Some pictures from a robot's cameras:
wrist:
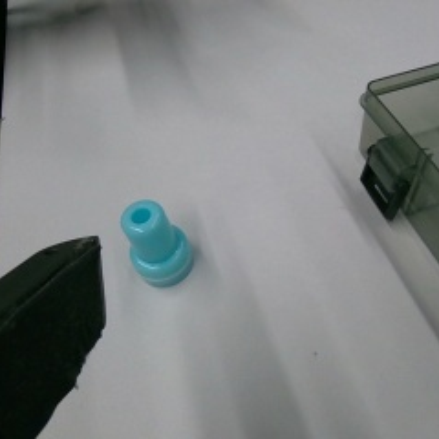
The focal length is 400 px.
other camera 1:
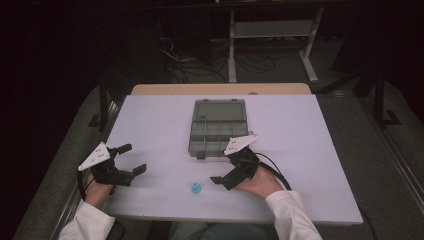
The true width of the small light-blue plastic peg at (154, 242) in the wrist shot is 2.4 centimetres.
